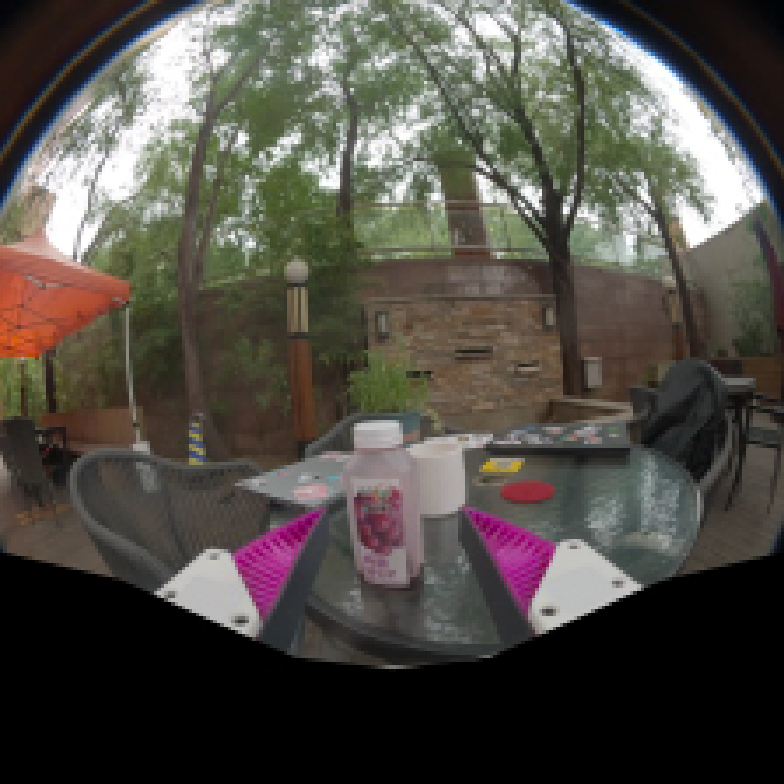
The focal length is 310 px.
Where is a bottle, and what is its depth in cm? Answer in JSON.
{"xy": [379, 481], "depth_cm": 22.9}
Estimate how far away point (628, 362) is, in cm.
373.9
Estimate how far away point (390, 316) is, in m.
3.461
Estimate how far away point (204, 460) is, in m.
2.624
